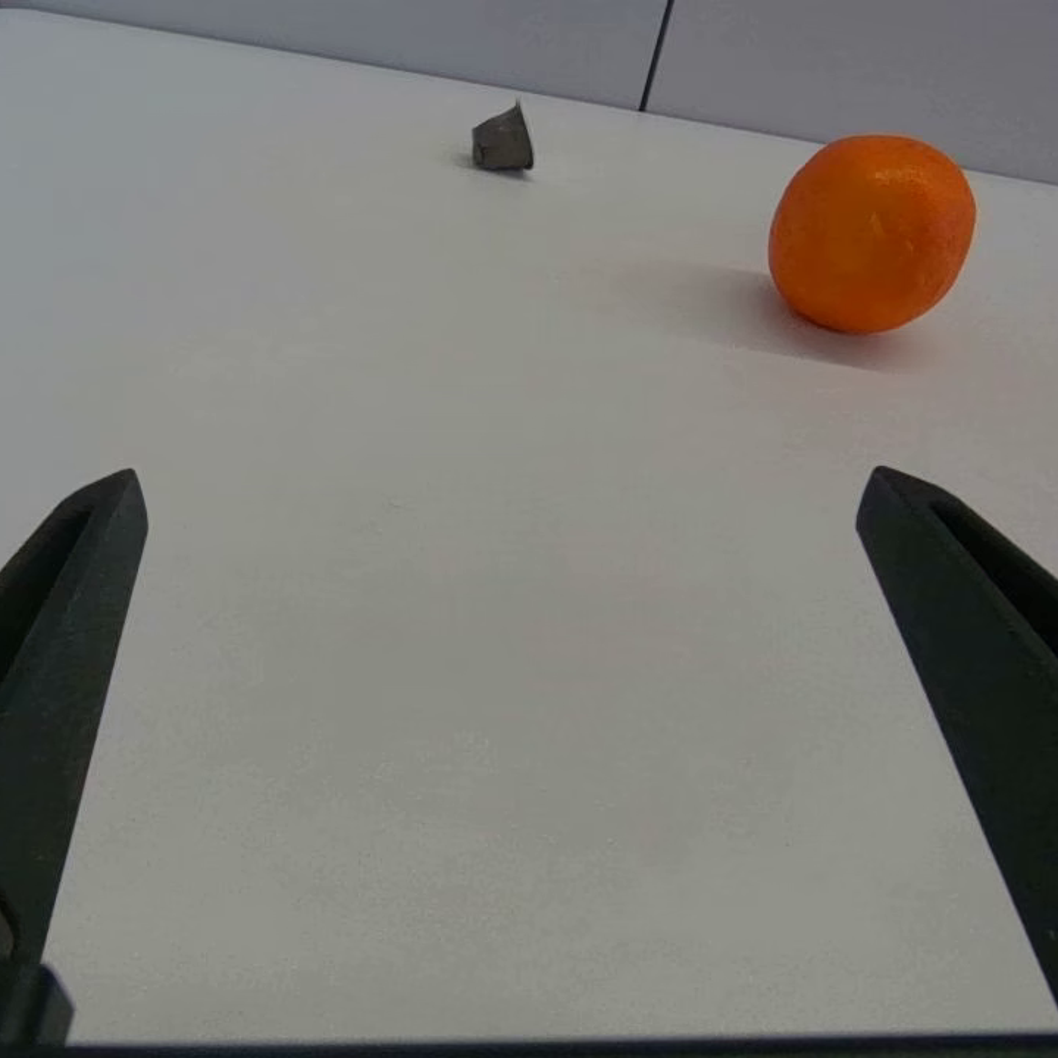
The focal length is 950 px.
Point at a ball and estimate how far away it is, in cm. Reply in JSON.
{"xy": [870, 234], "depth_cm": 35.3}
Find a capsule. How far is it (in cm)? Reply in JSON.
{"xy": [504, 140], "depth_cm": 47.3}
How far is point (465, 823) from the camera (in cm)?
20.2
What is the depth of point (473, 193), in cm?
45.9
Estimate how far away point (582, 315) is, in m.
0.382
